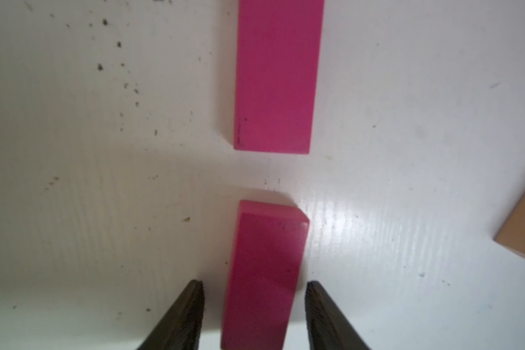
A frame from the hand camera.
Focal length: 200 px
Input: What is the remaining forward travel for the fingers to reach the pink block at 279,19?
A: 0.020 m
B: 0.038 m
Output: A
Input: Gripper-to-pink block at 279,19 alignment offset, please.
A: 0.008 m to the right, 0.101 m up
B: 0.008 m to the right, 0.101 m down
Output: A
